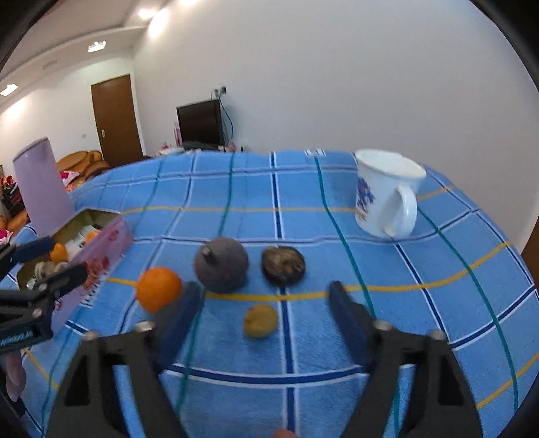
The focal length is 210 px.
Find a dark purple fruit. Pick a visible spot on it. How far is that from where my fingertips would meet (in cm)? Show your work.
Where the fingertips would meet: at (265, 287), depth: about 12.9 cm
Dark purple fruit: at (221, 262), depth: about 16.7 cm
Ahead = object depth - fingertip depth = 16.7 - 12.9 = 3.8 cm
Right of the fingertips: about -3.5 cm
Down from the fingertips: about -1.1 cm
Straight-line distance = sqrt(ahead^2 + right^2 + down^2) = sqrt(3.8^2 + (-3.5)^2 + (-1.1)^2) = 5.3 cm
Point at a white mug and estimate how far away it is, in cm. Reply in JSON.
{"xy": [390, 180], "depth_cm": 19.3}
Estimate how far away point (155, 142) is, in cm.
305.5
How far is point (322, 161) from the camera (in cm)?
33.5
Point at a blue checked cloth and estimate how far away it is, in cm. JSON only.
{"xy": [298, 380], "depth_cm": 11.8}
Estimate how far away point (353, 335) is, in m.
0.074
